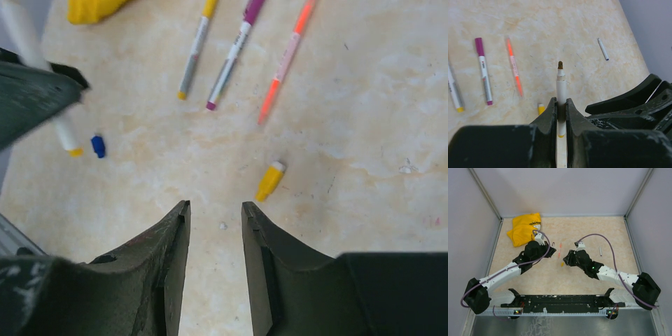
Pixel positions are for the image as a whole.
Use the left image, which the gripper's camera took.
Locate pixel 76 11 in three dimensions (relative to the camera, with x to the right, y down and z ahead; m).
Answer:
(-0.225, -0.242, 0.413)

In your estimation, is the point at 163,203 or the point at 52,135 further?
the point at 52,135

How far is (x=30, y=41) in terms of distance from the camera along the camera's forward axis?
0.385 ft

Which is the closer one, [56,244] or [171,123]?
[171,123]

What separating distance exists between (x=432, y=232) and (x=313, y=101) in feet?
0.463

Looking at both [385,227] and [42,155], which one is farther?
[42,155]

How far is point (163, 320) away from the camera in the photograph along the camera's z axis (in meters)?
0.078

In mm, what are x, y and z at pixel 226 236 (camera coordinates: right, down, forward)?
(3, 68, 282)

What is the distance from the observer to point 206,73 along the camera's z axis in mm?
320

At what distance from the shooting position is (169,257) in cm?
8.8

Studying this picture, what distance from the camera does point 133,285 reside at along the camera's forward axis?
0.170ft

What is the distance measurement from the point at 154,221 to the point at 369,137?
248mm

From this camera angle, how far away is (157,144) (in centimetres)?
34.6

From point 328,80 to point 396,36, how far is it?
0.061 meters

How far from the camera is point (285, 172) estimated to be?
25.9 centimetres

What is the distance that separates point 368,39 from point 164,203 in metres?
0.266

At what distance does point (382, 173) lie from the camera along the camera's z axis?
218mm

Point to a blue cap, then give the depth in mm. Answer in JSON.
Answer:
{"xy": [99, 146], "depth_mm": 391}
